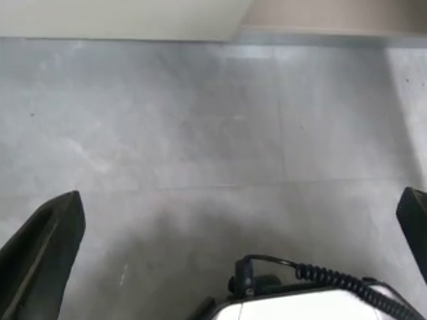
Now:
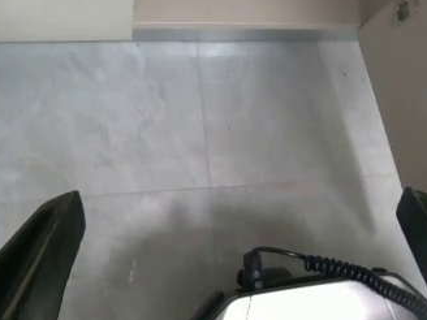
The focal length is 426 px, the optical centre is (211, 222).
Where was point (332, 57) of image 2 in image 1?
[395, 64]
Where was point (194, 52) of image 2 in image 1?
[271, 55]
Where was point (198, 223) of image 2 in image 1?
[275, 217]
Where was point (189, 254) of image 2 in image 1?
[265, 245]
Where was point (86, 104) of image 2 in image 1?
[173, 101]
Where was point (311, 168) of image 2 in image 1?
[376, 167]
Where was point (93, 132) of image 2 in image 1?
[178, 127]
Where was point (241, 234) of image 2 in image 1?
[312, 228]
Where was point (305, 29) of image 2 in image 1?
[383, 36]
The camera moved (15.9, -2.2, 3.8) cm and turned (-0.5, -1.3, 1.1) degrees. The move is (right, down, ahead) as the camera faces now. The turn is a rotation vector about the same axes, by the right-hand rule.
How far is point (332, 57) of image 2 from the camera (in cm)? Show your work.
In image 1: (395, 64)
Lens distortion: small
Corrected for the turn = (395, 64) rotated by (0.5, 1.3, -1.1) degrees = (404, 54)
Disparity in x = 404 - 332 = 72 px
Pixels from centre = 404 - 211 = 193 px
Depth = (focal length * move right - pixels from centre * move ahead) / disparity = (426 * 15.9 - 193 * 3.8) / 72 = (6773.4 - 733.4) / 72 = 6040 / 72 = 83.9 cm
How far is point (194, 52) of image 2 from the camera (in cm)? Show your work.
In image 1: (271, 55)
Lens distortion: small
Corrected for the turn = (271, 55) rotated by (0.5, 1.3, -1.1) degrees = (278, 49)
Disparity in x = 278 - 194 = 84 px
Pixels from centre = 278 - 211 = 67 px
Depth = (focal length * move right - pixels from centre * move ahead) / disparity = (426 * 15.9 - 67 * 3.8) / 84 = (6773.4 - 254.6) / 84 = 6518.8 / 84 = 77.6 cm
